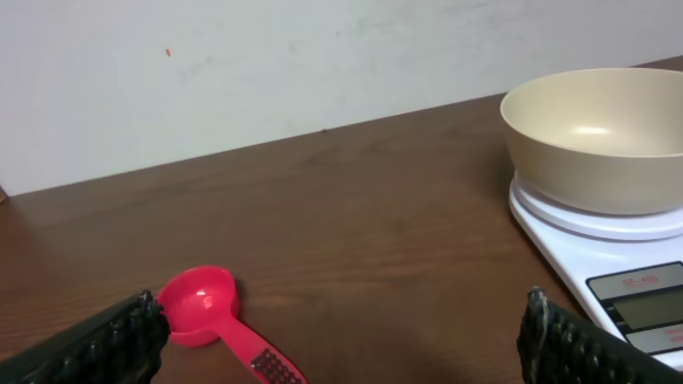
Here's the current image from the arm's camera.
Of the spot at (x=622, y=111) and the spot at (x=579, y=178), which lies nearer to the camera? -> The spot at (x=579, y=178).
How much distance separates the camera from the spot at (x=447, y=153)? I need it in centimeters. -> 47.6 cm.
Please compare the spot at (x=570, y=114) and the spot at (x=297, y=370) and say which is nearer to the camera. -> The spot at (x=297, y=370).
